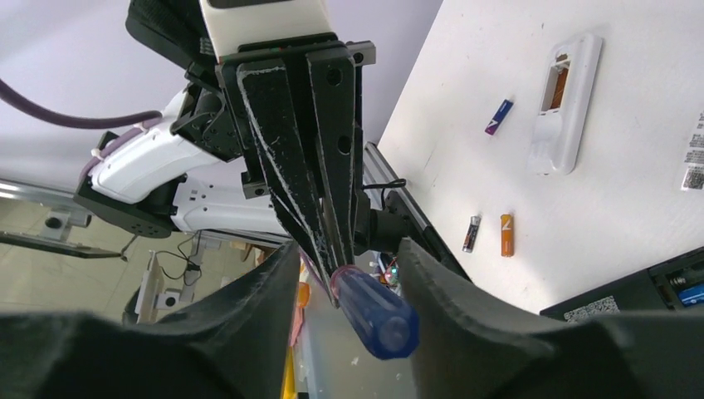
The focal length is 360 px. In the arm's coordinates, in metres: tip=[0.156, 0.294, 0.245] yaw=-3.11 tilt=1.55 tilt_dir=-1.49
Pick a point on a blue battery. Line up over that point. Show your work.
Blue battery: pixel (506, 104)
Spot straight below the gripper: (679, 319)
Offset right in the picture: about -0.045 m
Offset up in the picture: about 0.258 m
Picture right, in the arm's axes = (cos(yaw), sin(yaw)) = (cos(-3.11), sin(-3.11)) = (-1.000, -0.032)
Picture up, in the arm's axes = (-sin(yaw), cos(yaw)) = (0.032, -1.000)
Move = offset right * picture right + offset up * picture up = -0.045 * (-1.000, -0.032) + 0.258 * (0.032, -1.000) = (0.053, -0.257) m
Goal = tip + move = (0.156, 0.294) + (0.053, -0.257) = (0.209, 0.037) m
Distance to move = sqrt(0.053^2 + (-0.257)^2) = 0.262 m
Lined up to begin with (within 0.02 m)? 0.262 >= 0.02, so no
